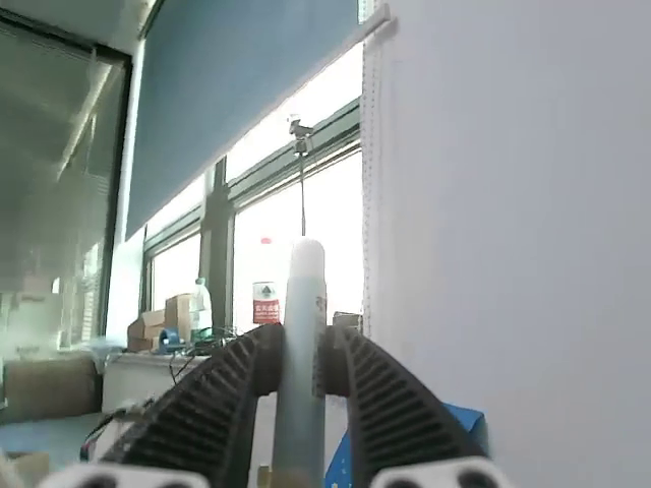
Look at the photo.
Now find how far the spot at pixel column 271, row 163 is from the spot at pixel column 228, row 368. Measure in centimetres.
125.4 cm.

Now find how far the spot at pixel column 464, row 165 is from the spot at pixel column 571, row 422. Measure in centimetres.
32.3 cm.

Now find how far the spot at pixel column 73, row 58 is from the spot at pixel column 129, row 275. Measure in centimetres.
120.5 cm.

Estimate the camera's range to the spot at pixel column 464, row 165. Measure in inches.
23.7 in.

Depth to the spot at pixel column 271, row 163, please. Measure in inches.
52.0 in.

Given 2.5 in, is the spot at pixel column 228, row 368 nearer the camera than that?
No.

